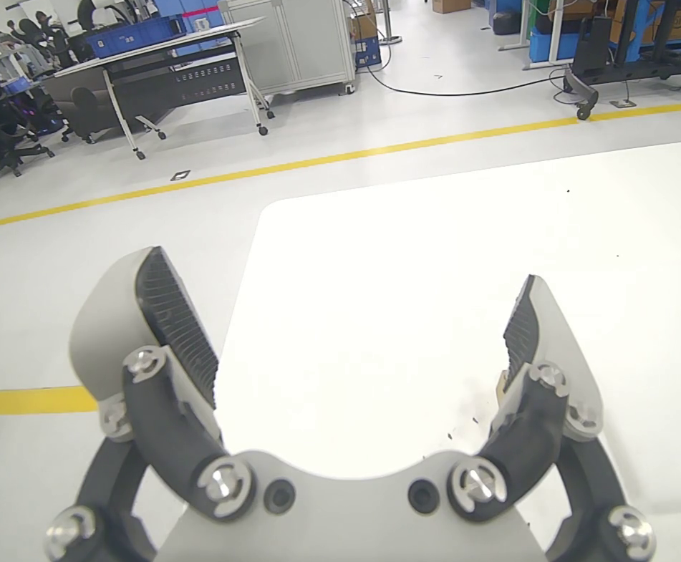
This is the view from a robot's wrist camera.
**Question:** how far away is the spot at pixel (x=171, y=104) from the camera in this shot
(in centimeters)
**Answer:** Roughly 268.7 cm.

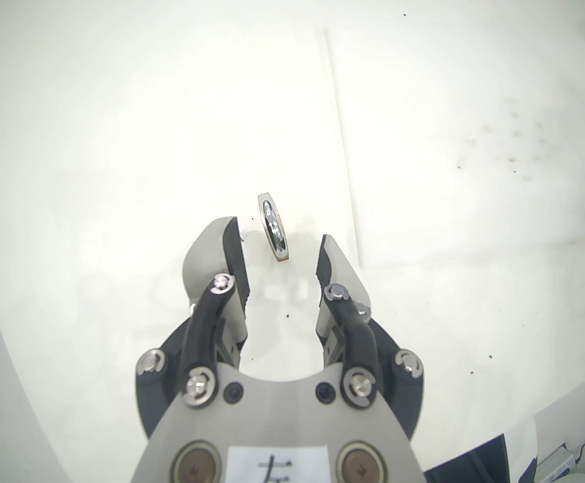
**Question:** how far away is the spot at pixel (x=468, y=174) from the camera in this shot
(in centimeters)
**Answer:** Roughly 17.0 cm.

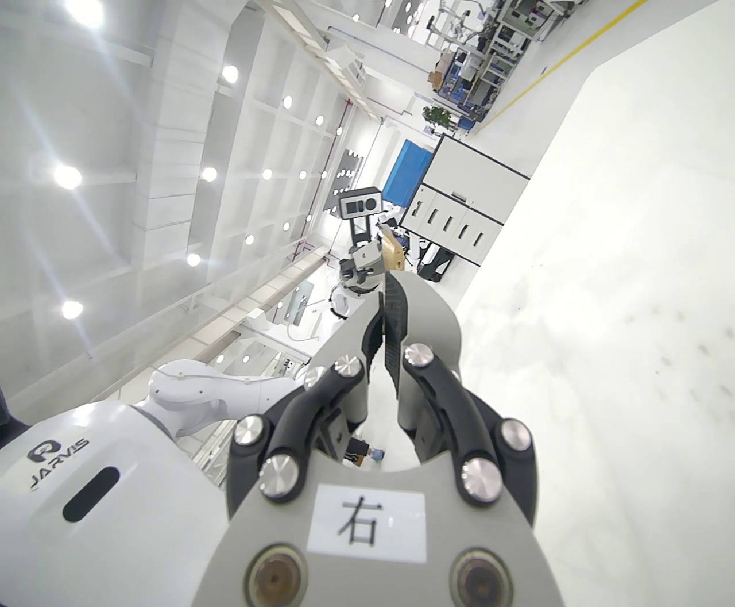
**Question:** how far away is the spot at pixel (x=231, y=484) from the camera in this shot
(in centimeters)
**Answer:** Roughly 6.1 cm.

